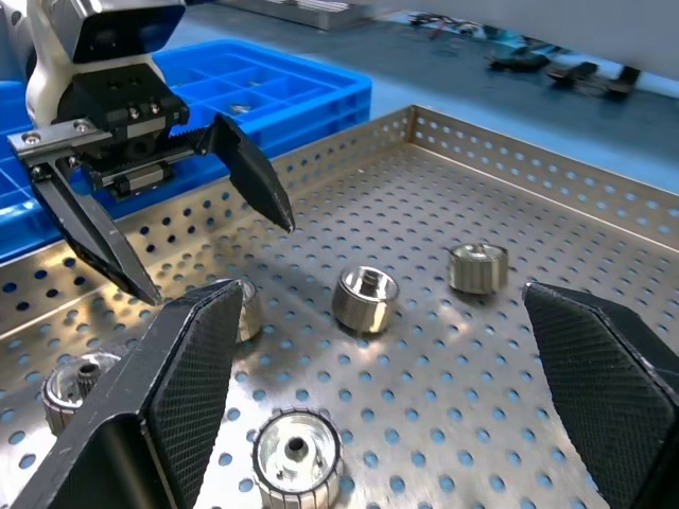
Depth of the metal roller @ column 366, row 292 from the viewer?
Maybe 23.0 centimeters.
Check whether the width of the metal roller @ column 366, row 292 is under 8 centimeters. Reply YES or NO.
YES
